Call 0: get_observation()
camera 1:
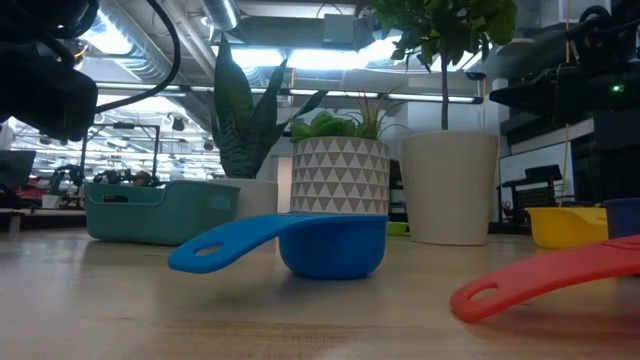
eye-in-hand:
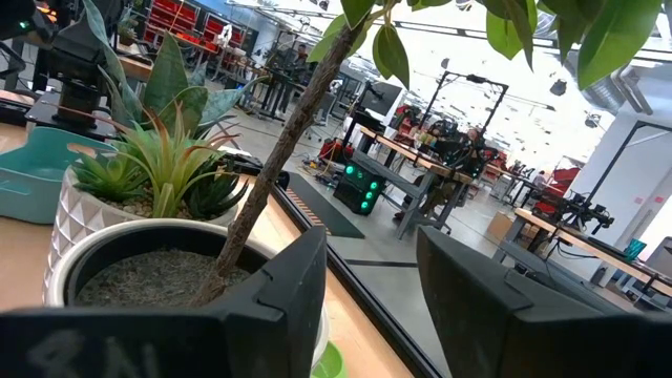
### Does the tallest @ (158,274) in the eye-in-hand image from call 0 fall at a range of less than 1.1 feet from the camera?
Yes.

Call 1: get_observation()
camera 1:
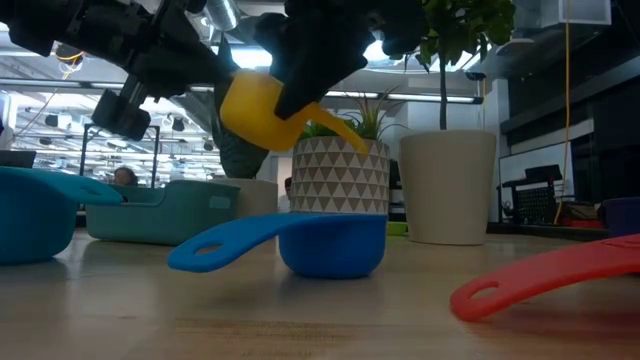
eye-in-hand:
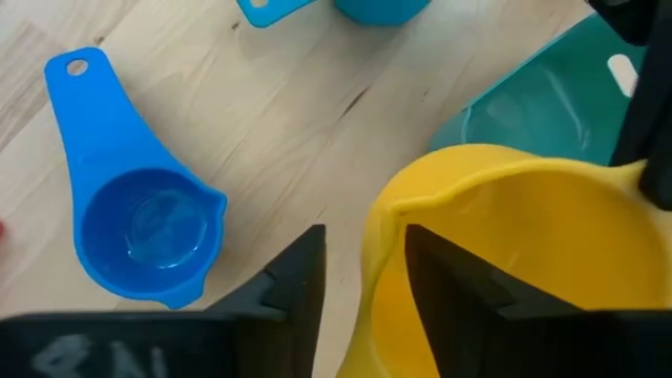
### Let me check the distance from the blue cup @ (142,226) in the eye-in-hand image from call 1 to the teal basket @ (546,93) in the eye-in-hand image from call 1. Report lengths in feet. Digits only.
1.0

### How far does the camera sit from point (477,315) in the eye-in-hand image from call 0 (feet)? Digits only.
0.2

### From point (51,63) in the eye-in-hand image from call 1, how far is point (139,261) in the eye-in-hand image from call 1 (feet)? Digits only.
0.4

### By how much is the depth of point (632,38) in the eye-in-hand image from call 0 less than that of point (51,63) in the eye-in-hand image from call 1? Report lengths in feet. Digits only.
0.2

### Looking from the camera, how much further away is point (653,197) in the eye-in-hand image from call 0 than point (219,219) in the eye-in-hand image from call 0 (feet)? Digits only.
10.6

